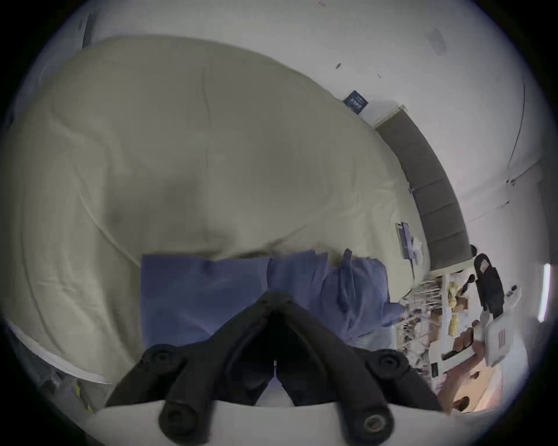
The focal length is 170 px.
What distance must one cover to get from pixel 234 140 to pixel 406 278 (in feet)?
2.31

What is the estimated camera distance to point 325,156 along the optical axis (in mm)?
367

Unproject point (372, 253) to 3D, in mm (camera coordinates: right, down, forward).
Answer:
(233, 75, 366)

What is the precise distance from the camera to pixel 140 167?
0.14 m

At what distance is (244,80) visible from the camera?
0.32 m

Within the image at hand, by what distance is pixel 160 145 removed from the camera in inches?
6.48

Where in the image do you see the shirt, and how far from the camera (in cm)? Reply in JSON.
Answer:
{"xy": [196, 289], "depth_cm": 14.0}

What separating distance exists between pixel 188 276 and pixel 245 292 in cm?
6.2

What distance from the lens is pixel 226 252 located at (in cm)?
17.7

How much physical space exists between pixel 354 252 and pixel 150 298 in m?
0.34

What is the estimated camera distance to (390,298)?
1.264 feet

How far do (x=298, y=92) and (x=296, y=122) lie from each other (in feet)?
0.84

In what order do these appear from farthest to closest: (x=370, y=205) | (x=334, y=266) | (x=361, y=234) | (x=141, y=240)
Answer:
(x=370, y=205), (x=361, y=234), (x=334, y=266), (x=141, y=240)

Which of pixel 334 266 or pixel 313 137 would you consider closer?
pixel 334 266

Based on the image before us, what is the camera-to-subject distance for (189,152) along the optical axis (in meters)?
0.18

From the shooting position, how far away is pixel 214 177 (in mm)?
196

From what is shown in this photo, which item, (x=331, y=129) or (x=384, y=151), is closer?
(x=331, y=129)

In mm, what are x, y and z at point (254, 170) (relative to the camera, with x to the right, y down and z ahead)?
(-37, -80, 235)
